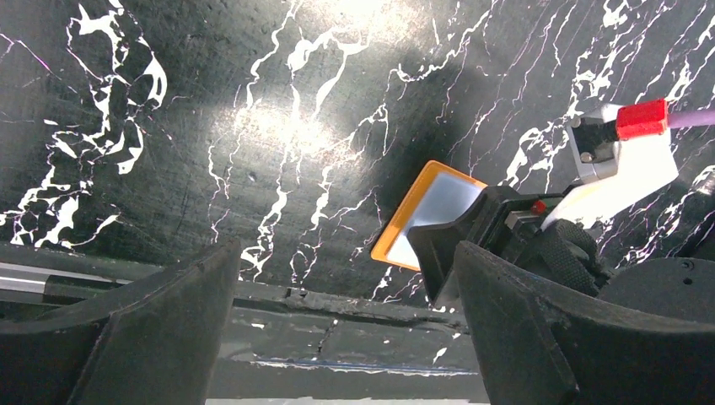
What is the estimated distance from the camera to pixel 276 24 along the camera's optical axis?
22.2cm

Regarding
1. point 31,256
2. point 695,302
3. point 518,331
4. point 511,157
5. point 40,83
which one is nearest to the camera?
point 518,331

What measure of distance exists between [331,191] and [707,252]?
559 mm

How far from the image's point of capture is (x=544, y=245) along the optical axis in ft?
0.682

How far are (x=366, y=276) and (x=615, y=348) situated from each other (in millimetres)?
294

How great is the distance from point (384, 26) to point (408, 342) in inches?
13.28

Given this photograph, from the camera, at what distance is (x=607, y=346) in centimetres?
6.3

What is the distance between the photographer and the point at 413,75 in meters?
0.264

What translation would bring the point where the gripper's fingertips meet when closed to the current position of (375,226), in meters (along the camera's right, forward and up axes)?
(0.024, 0.173, 0.000)

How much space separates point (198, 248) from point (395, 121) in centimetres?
18.1

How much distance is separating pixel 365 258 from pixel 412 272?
0.059 metres

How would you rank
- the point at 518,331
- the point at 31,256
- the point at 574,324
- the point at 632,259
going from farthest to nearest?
the point at 632,259 → the point at 31,256 → the point at 518,331 → the point at 574,324

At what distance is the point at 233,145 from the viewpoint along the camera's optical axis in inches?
9.87

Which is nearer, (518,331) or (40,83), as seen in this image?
(518,331)

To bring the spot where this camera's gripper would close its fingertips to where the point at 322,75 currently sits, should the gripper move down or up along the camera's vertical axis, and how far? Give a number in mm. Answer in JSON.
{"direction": "up", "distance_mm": 106}

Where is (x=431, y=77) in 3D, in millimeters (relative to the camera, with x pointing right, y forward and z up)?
(59, 269, 95)

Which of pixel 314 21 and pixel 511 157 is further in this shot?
pixel 511 157

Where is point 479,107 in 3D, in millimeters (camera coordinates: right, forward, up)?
(104, 294, 80)

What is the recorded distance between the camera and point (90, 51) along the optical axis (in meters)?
0.201

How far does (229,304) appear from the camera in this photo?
5.65 inches

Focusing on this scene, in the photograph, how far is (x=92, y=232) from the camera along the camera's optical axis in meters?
0.251

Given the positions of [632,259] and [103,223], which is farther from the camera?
[632,259]

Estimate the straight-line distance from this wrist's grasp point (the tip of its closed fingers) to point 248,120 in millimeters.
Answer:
139

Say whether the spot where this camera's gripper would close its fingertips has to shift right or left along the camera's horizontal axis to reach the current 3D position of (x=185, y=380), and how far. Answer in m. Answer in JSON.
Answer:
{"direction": "left", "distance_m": 0.045}

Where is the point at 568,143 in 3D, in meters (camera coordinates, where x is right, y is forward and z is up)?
(0.207, 0.343, 0.059)

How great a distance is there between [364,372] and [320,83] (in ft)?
1.075

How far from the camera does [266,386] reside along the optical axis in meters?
0.383
